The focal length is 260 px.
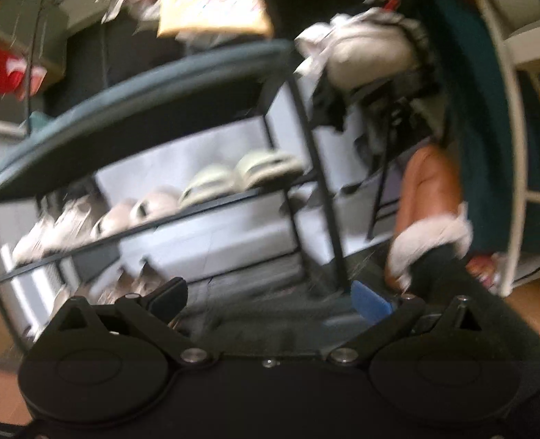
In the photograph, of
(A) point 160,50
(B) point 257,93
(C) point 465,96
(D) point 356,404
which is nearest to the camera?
(D) point 356,404

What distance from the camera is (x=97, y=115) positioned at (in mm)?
307

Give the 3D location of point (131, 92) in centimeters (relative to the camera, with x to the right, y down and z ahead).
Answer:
(-20.4, -18.8, 30.5)

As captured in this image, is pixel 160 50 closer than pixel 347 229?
No

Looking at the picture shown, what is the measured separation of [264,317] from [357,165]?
160.7 centimetres

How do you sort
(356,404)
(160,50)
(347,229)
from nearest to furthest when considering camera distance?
(356,404) → (347,229) → (160,50)

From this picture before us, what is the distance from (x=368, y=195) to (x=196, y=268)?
3.324 feet

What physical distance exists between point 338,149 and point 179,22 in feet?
4.604

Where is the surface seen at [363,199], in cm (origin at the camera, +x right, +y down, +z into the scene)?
(51.0, -10.8, 133.8)

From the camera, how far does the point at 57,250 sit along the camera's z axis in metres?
0.328

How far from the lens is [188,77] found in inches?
12.62

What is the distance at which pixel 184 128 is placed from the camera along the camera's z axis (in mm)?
545

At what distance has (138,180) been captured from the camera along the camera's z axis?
1681 mm

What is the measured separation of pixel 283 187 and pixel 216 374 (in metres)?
0.329

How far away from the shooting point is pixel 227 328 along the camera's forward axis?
33.7cm

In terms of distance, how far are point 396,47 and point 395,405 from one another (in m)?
0.486

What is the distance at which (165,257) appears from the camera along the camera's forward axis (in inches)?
51.55

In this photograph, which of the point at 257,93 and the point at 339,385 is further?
the point at 257,93

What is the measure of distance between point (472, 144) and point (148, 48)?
2.086 meters

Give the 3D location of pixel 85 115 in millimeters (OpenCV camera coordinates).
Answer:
(-286, -162, 297)

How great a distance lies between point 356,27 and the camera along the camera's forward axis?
34.3 centimetres

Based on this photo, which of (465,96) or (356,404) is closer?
(356,404)

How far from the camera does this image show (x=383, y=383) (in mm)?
44
